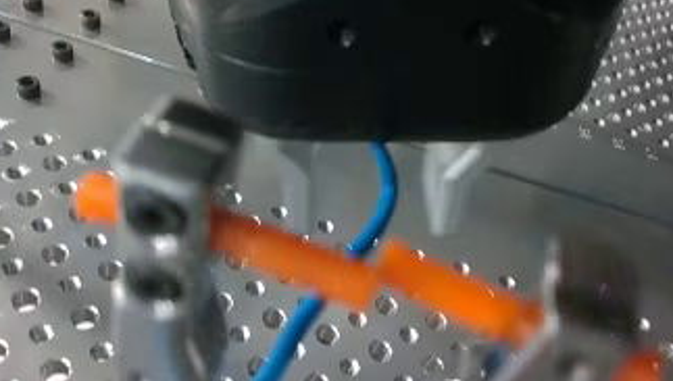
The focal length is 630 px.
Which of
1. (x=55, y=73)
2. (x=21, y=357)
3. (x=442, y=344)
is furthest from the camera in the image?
(x=55, y=73)

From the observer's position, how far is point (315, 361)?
8.67 inches

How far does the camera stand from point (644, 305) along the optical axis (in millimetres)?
280

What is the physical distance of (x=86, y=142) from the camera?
0.856 ft

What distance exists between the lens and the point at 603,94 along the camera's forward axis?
0.40 m

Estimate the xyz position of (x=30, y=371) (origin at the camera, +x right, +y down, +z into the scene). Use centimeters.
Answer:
(-9.3, 5.5, 19.3)

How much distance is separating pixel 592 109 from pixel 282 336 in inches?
10.34

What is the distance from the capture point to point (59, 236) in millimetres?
228

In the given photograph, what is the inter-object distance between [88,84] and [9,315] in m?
0.12

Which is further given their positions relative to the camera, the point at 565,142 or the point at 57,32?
the point at 565,142

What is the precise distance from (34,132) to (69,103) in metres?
0.02

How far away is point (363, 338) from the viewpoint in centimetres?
23.1

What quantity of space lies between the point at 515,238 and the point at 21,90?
0.22 meters

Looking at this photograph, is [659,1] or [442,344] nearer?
[442,344]

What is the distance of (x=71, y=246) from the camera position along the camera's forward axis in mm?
226

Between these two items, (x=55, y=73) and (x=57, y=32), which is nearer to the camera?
(x=55, y=73)

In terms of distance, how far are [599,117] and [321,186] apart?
192 millimetres

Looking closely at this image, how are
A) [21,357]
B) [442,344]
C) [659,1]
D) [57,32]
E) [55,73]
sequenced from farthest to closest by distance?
[659,1]
[57,32]
[55,73]
[442,344]
[21,357]

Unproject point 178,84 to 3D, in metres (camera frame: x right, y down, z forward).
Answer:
(-0.076, -0.051, 0.301)

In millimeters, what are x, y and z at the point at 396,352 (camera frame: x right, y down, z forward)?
(22, 59, 231)

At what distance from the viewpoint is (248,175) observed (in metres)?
0.27

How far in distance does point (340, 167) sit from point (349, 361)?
97 mm

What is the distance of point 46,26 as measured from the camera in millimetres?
305
